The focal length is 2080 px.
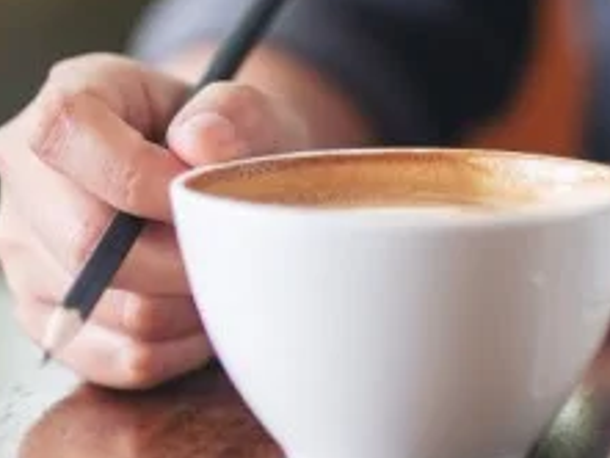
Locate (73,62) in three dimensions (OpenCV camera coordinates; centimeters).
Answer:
(-9, -7, 81)

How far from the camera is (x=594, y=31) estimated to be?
1410 mm

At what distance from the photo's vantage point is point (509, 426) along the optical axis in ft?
2.12

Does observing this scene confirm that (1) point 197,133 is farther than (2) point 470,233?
Yes

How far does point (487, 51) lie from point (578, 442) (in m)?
0.68

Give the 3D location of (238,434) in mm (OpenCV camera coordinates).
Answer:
(-22, 69, 706)

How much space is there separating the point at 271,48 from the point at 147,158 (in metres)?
0.39

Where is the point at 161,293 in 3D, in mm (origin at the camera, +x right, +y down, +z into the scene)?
(-52, 24, 753)

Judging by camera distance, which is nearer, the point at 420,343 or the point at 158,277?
the point at 420,343

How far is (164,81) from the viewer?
826mm

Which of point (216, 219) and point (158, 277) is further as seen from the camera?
point (158, 277)

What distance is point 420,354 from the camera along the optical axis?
0.62 meters

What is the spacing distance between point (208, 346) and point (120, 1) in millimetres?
1410

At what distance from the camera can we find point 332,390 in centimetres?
63

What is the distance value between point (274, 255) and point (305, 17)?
1.87ft

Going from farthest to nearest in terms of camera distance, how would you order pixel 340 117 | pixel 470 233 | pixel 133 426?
1. pixel 340 117
2. pixel 133 426
3. pixel 470 233

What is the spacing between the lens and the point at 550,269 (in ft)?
2.03

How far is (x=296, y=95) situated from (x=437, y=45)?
26cm

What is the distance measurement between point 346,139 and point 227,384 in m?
0.35

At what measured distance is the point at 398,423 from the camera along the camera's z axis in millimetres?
633

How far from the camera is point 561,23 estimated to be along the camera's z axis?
212 centimetres

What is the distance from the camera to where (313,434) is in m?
0.64

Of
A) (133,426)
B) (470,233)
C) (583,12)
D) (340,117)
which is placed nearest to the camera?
(470,233)
